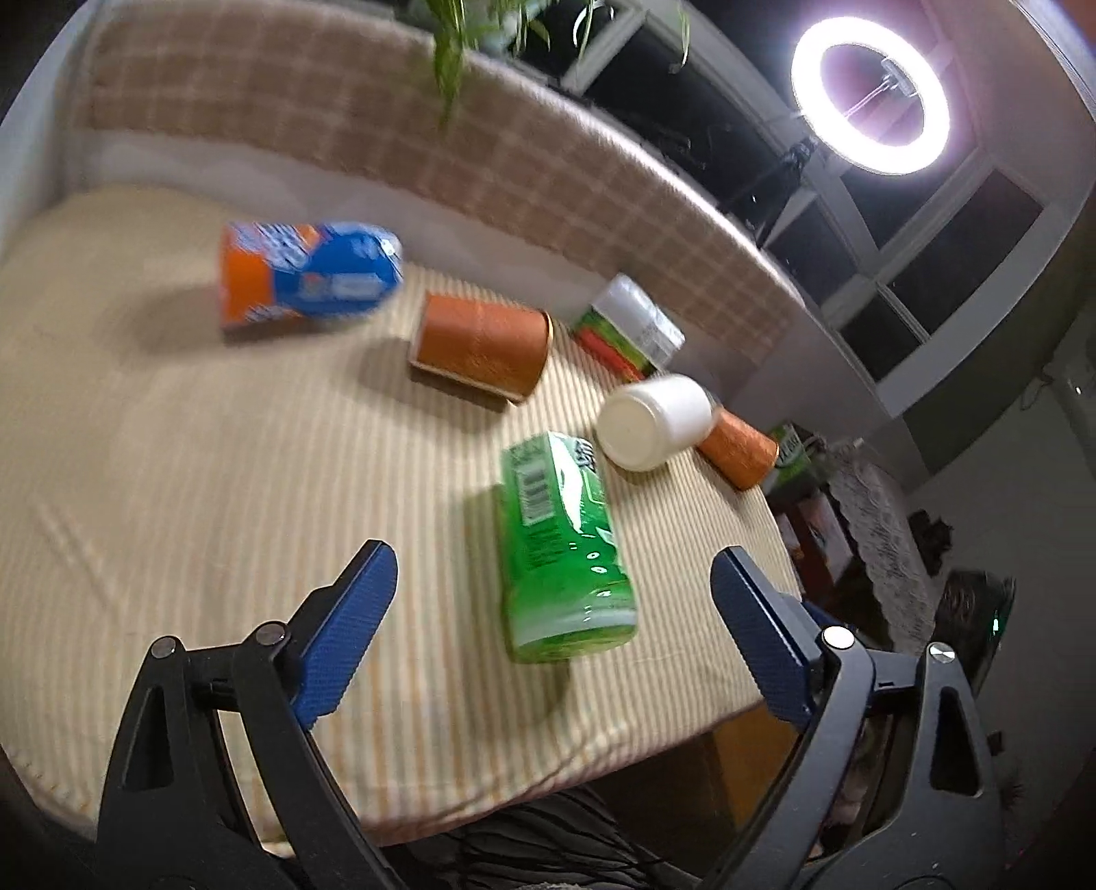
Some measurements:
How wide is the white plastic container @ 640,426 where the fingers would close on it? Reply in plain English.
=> For the white plastic container @ 640,426, the width is 66mm.
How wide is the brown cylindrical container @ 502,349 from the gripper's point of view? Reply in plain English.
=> Width-wise, the brown cylindrical container @ 502,349 comes in at 58mm.
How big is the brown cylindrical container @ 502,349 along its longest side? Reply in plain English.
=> End to end, the brown cylindrical container @ 502,349 spans about 87mm.
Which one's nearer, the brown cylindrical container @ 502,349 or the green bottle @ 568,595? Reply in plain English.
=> Of the green bottle @ 568,595 and the brown cylindrical container @ 502,349, the one nearer the lens is the green bottle.
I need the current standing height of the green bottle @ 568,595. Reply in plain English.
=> As it sits, the green bottle @ 568,595 is 66mm tall.
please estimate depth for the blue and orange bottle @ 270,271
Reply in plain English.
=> The depth of the blue and orange bottle @ 270,271 is 192mm.
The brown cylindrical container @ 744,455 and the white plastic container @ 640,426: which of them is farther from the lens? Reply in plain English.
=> Of the brown cylindrical container @ 744,455 and the white plastic container @ 640,426, the one sitting further away is the brown cylindrical container.
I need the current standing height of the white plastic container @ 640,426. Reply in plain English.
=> The white plastic container @ 640,426 rises 72mm from the table.
